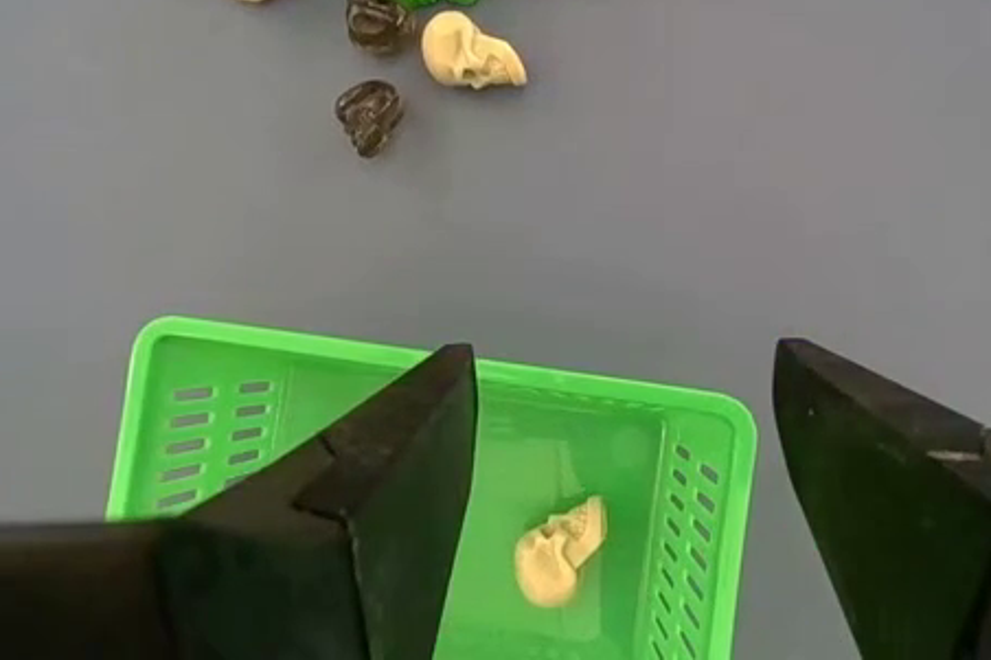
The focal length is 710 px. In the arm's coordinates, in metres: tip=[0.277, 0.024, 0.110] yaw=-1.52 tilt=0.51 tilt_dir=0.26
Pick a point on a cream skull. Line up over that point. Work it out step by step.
Cream skull: at (560, 551)
Spot straight below the gripper: (627, 376)
Gap right in the image ≈ -0.020 m
Gap up in the image ≈ -0.049 m
Image right, in the arm's axes = (cos(yaw), sin(yaw)) = (cos(-1.52), sin(-1.52)) = (0.051, -0.999)
Image up, in the arm's axes = (-sin(yaw), cos(yaw)) = (0.999, 0.051)
Move = gap right * image right + gap up * image up = -0.020 * (0.051, -0.999) + (-0.049) * (0.999, 0.051) = (-0.050, 0.017) m
Target = tip + move = (0.277, 0.024) + (-0.050, 0.017) = (0.227, 0.041) m
Distance to move = sqrt((-0.050)^2 + 0.017^2) = 0.053 m
Lined up before the move (within 0.02 m)? 0.053 >= 0.02, so no
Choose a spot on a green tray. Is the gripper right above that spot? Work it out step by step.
Green tray: at (233, 417)
Spot straight below the gripper: (627, 376)
Gap right in the image ≈ -0.115 m
Gap up in the image ≈ -0.013 m
Image right, in the arm's axes = (cos(yaw), sin(yaw)) = (cos(-1.52), sin(-1.52)) = (0.051, -0.999)
Image up, in the arm's axes = (-sin(yaw), cos(yaw)) = (0.999, 0.051)
Move = gap right * image right + gap up * image up = -0.115 * (0.051, -0.999) + (-0.013) * (0.999, 0.051) = (-0.019, 0.114) m
Target = tip + move = (0.277, 0.024) + (-0.019, 0.114) = (0.258, 0.138) m
Distance to move = sqrt((-0.019)^2 + 0.114^2) = 0.116 m
Lined up (within 0.02 m)? 0.116 >= 0.02, so no
